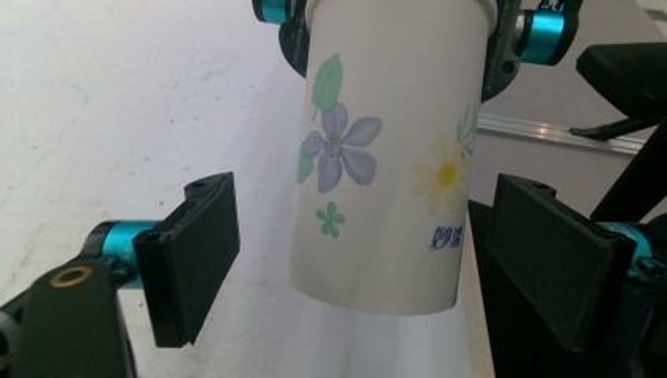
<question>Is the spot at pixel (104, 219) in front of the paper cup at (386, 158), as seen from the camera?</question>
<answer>no</answer>
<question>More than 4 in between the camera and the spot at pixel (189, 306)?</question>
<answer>no</answer>
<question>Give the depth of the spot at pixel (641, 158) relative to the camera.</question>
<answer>0.385 m</answer>
